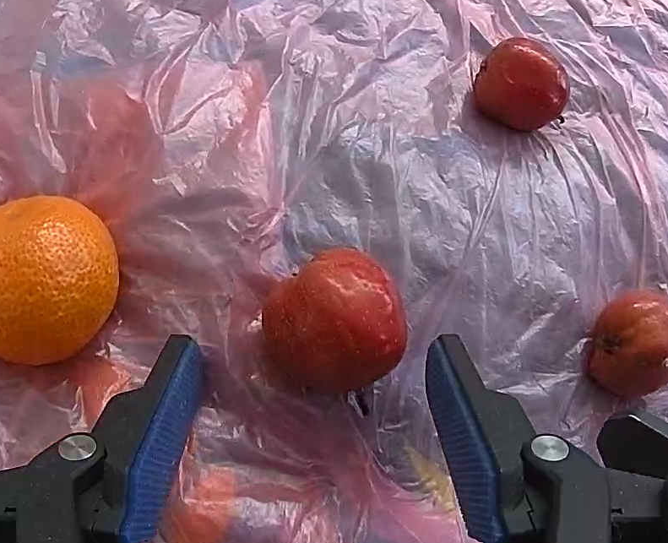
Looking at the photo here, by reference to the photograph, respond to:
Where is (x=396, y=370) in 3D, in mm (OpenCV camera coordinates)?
(16, 26, 132)

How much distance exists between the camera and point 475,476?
8.4cm

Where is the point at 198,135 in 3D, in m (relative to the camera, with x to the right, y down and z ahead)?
(-0.039, -0.039, 0.141)

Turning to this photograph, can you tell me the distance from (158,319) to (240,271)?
2.4cm

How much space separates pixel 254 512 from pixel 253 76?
0.415ft

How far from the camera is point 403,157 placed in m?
0.16

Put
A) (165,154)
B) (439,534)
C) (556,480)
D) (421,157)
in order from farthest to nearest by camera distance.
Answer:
1. (421,157)
2. (165,154)
3. (439,534)
4. (556,480)

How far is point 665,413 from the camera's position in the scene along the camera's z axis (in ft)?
0.46

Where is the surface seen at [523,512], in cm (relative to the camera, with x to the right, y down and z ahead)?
(2.9, 3.8, 7.1)

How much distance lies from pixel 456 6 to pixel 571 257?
0.396 feet

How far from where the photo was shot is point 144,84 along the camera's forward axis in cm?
14.5

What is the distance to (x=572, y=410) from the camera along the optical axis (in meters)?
0.14

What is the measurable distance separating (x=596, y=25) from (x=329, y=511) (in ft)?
0.80

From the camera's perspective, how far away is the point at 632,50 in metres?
0.21

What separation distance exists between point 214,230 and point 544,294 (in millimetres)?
97

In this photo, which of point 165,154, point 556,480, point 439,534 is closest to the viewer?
point 556,480

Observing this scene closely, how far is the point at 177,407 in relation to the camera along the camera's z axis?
10.0 centimetres

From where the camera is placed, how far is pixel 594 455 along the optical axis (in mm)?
134

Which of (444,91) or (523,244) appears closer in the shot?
(523,244)

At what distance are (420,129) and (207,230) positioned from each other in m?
0.08

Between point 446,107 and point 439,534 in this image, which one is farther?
point 446,107

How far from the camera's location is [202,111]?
0.14 metres

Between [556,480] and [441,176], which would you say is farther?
[441,176]
